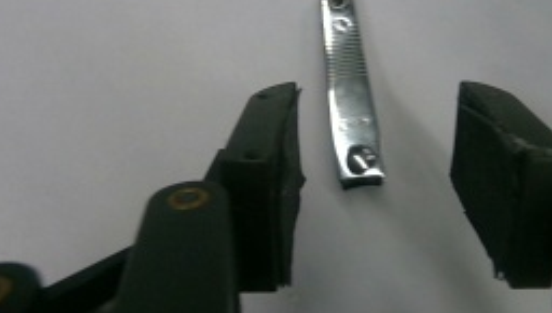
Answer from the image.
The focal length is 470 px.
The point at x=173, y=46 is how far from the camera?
Estimated at 0.140 meters.
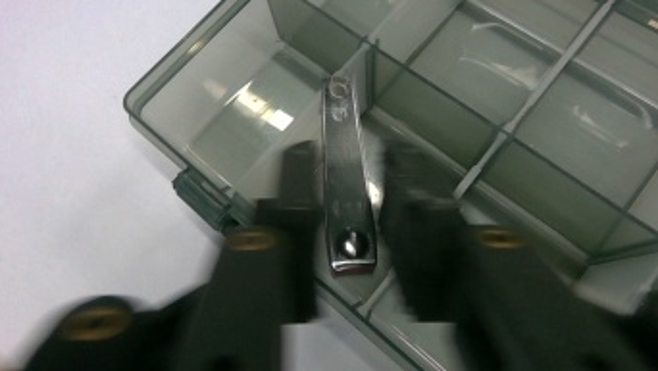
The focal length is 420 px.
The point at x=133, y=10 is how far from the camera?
Estimated at 0.191 meters.
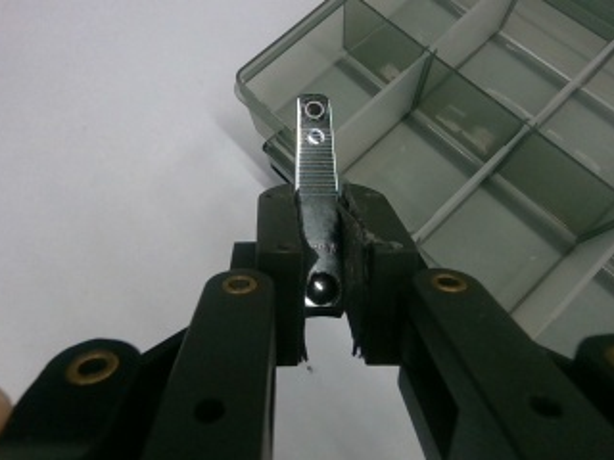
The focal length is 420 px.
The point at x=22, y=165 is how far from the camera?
Estimated at 0.209 meters.
